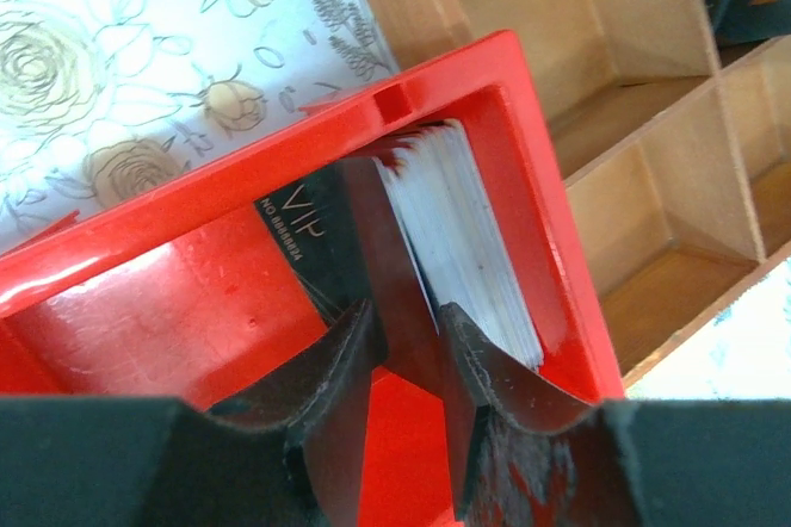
1. State which way the wooden tray at (x=724, y=146) must move sideways for it to be horizontally centred in the photo.
(A) left (B) right
(A)
2. Would the fingertips go beyond being level with the wooden tray at (x=724, y=146) if the gripper moved 10 centimetres the way it points?
(A) Yes (B) No
(A)
